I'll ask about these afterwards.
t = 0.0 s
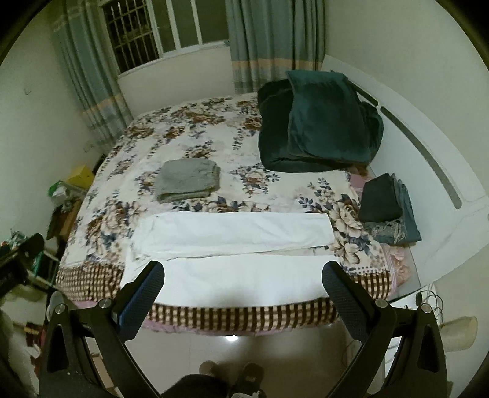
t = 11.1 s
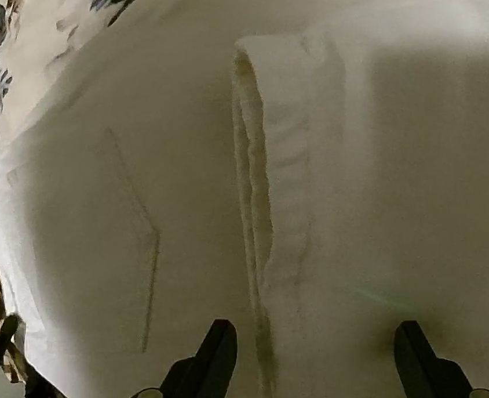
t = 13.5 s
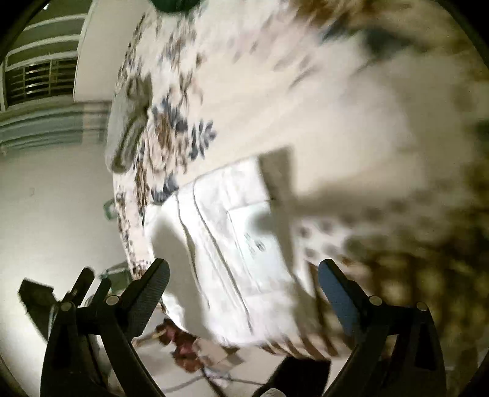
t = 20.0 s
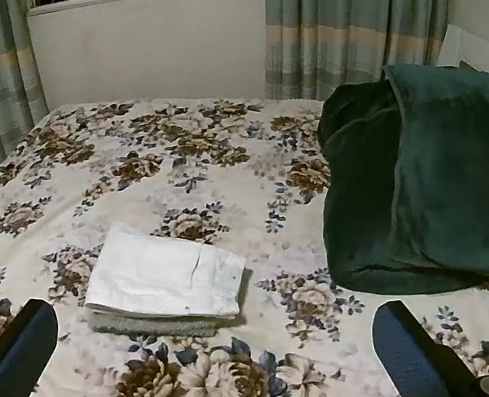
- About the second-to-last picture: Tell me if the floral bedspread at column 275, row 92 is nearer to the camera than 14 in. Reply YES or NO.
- YES
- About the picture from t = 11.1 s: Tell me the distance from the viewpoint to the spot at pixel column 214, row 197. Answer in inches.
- approximately 6.0 in
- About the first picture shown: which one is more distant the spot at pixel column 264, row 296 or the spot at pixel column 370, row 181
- the spot at pixel column 370, row 181
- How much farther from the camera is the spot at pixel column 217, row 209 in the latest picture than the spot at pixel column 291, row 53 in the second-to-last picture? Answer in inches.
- 36.5 in
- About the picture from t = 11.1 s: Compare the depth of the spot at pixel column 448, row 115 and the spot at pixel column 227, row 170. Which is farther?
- the spot at pixel column 227, row 170
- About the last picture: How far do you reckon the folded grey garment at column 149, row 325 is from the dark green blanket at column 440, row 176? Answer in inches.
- approximately 27.7 in
